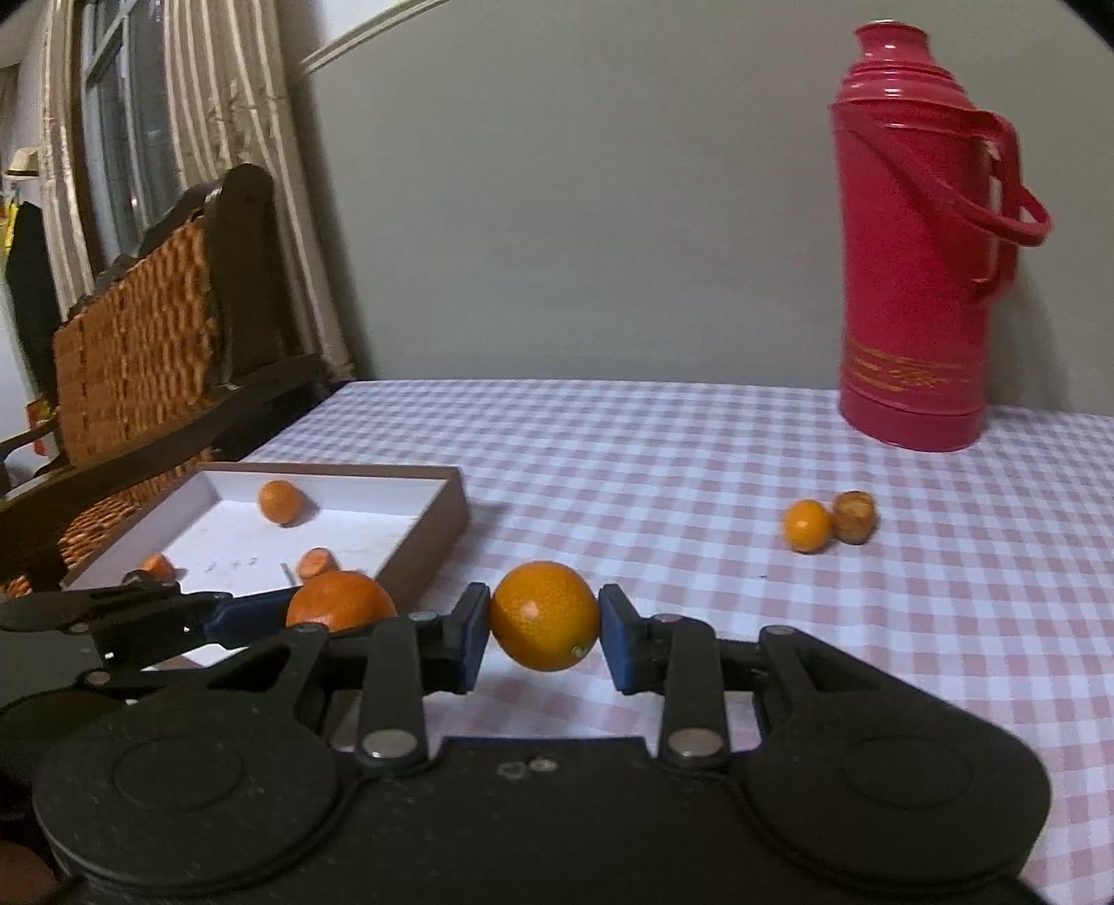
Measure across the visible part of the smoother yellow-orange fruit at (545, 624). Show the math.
Physical span ≈ 3.0 cm
Endpoints: (545, 560), (545, 672)
Apparent span = 672 - 560 = 112 px
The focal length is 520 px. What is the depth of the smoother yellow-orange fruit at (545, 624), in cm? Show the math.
Distance = focal length · physical span / apparent span = 520 · 3.0 / 112 = 13.9 cm
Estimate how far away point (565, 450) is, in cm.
46.0
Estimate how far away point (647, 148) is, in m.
0.470
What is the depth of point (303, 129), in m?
0.634
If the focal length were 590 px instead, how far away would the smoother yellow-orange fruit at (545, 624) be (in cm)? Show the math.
Distance = focal length · physical span / apparent span = 590 · 3.0 / 112 = 15.8 cm
